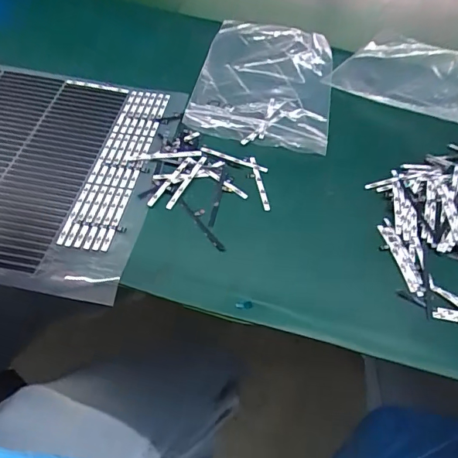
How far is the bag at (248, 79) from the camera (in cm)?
44.6
